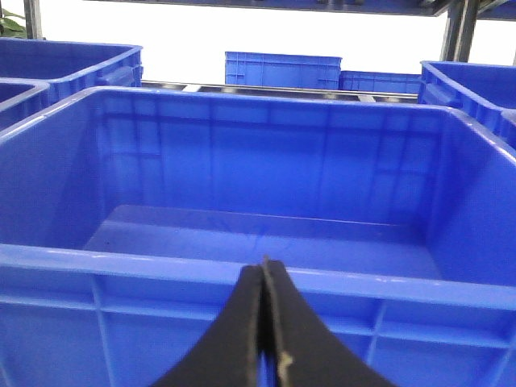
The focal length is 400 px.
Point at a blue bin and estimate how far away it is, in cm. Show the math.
Pixel: (253, 68)
Edges: (226, 67), (338, 73)
Span in the image = √((338 − 226)² + (73 − 67)²) = 112 px
Actual span ≈ 41.5 cm
Depth = focal length × actual span ÷ span in the image = 400 × 41.5 ÷ 112 = 148.2 cm
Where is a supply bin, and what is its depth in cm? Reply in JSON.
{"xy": [22, 97], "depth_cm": 42.7}
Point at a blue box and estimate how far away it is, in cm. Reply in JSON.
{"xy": [70, 66], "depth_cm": 79.4}
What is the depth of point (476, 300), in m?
0.177
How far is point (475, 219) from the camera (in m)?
0.375
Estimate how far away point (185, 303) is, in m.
0.200
